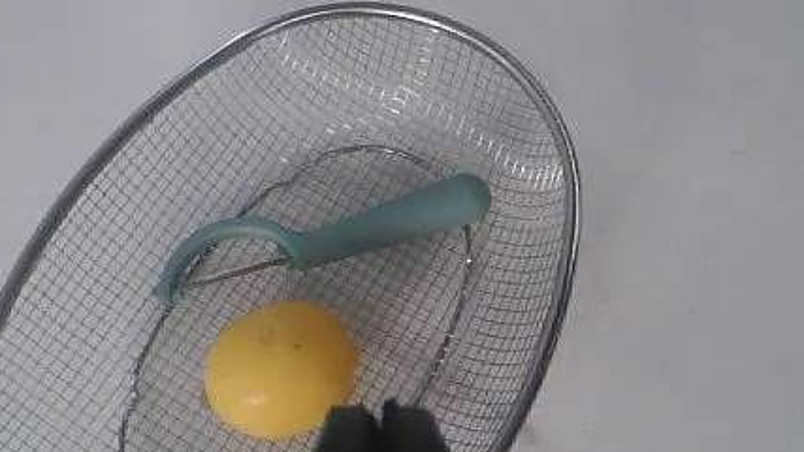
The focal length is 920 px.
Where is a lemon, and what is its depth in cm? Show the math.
Location: (283, 362)
Edge pixels: (206, 370), (354, 370)
Span in pixels = 354 − 206 = 148 px
Actual span ≈ 6.1 cm
Distance from the camera = focal length × actual span ÷ span in pixels = 920 × 6.1 ÷ 148 = 37.9 cm
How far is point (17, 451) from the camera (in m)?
0.393
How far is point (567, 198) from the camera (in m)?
0.394
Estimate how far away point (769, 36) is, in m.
0.491
